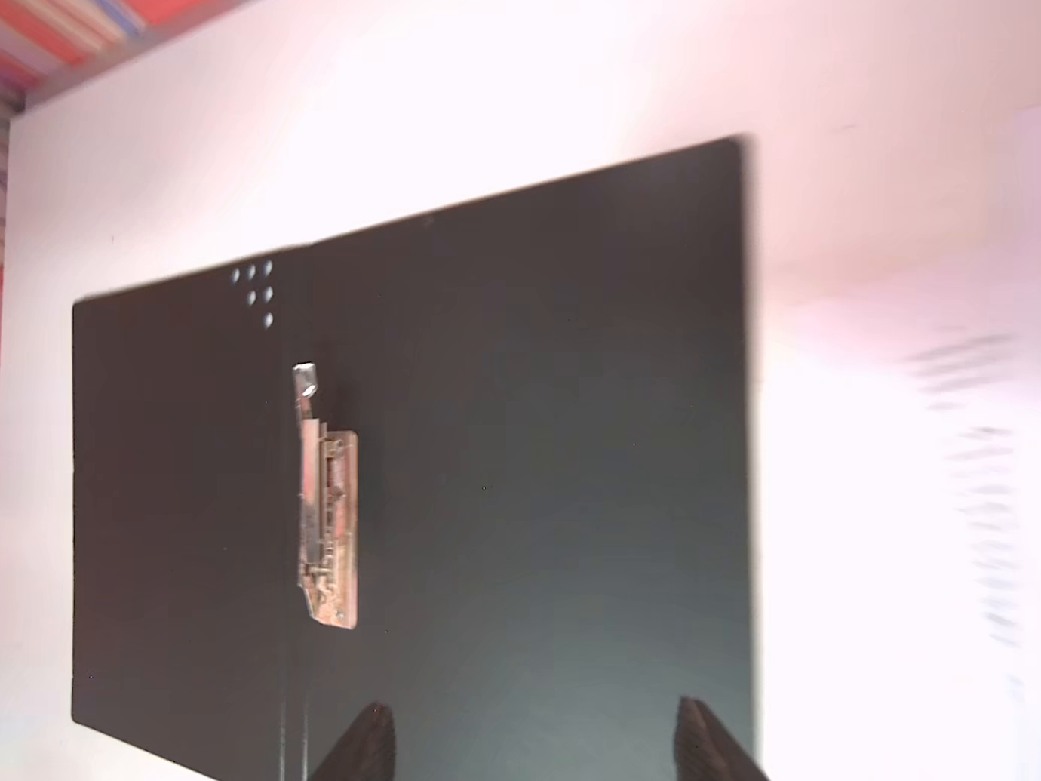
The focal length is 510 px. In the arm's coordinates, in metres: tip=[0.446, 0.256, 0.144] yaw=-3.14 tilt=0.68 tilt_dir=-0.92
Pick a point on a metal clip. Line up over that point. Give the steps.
Metal clip: at (330, 447)
Going straight down, the gripper lands at: (659, 590)
Gap right in the image ≈ -0.174 m
Gap up in the image ≈ 0.058 m
Image right, in the arm's axes = (cos(yaw), sin(yaw)) = (cos(-3.14), sin(-3.14)) = (-1.000, -0.002)
Image up, in the arm's axes = (-sin(yaw), cos(yaw)) = (0.002, -1.000)
Move = gap right × image right + gap up × image up = -0.174 × (-1.000, -0.002) + 0.058 × (0.002, -1.000) = (0.174, -0.058) m
New position = tip + move = (0.446, 0.256) + (0.174, -0.058) = (0.620, 0.198) m
Length of the move = √(0.174² + (-0.058)²) = 0.183 m
Lined up to begin with (within 0.02 m)? 0.183 ≥ 0.02, so no
